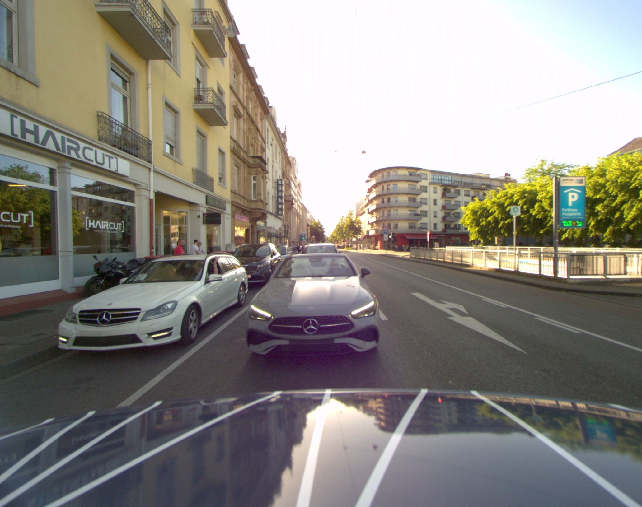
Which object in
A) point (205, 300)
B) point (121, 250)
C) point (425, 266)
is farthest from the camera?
point (425, 266)

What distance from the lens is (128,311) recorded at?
13.8 feet

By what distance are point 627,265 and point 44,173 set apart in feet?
60.1

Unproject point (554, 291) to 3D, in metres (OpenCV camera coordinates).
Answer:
(7.91, 1.28, 9.42)

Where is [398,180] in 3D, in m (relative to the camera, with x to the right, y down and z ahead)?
(16.92, -15.86, 60.78)

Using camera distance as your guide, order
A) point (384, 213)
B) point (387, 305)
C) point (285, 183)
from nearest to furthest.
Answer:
point (387, 305) < point (285, 183) < point (384, 213)

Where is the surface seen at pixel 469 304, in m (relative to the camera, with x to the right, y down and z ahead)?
(3.93, 1.35, 7.43)

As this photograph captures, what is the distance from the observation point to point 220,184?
17.9 metres

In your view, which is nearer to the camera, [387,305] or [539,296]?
[387,305]

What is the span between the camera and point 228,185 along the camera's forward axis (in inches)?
768

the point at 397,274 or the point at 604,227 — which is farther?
the point at 604,227

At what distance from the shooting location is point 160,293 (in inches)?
194

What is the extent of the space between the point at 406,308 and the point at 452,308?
1.13 m

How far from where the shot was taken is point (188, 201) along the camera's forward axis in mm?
13857

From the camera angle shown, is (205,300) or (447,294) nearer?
(205,300)

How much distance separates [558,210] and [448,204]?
193ft

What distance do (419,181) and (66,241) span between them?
63.0 meters

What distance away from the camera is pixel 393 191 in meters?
60.0

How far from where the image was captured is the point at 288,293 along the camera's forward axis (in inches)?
173

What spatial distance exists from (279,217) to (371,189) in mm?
39369

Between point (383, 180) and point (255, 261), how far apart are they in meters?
55.0

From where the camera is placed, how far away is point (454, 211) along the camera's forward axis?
6681cm

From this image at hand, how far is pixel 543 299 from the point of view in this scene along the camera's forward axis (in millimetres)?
8393
